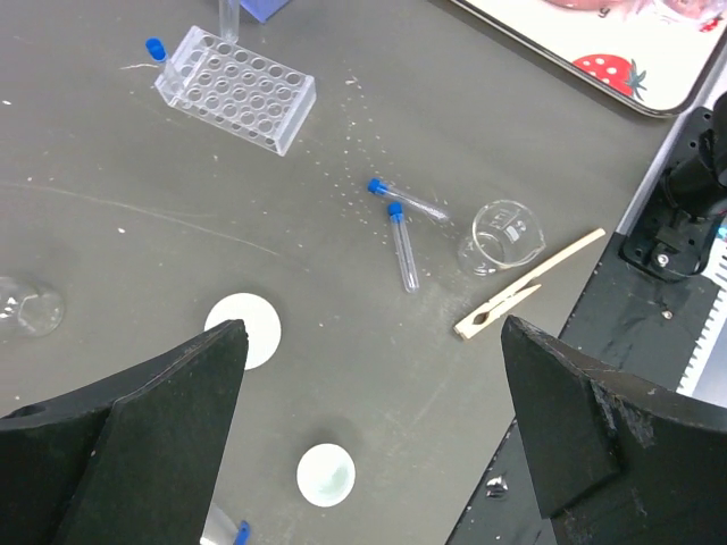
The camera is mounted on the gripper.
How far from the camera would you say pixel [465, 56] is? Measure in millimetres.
481 millimetres
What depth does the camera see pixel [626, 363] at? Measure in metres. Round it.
0.41 metres
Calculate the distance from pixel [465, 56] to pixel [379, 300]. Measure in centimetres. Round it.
29 centimetres
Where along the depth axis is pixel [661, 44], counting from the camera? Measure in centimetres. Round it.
49 centimetres
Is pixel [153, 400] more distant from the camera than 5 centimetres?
Yep
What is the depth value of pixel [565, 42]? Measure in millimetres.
486 millimetres
